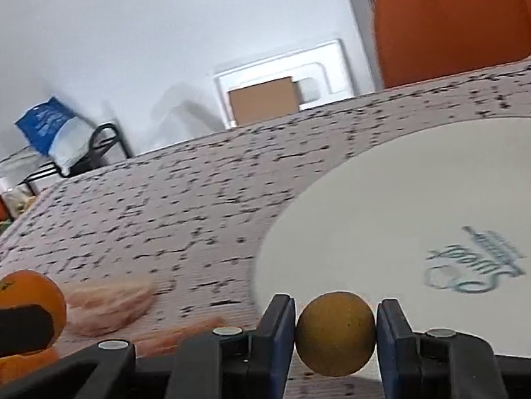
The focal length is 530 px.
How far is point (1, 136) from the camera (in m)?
2.003
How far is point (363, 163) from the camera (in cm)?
32.4
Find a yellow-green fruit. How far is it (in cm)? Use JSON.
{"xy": [338, 323], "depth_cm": 12.3}
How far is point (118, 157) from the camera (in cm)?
193.5
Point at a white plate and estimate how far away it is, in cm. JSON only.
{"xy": [507, 230], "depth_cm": 27.3}
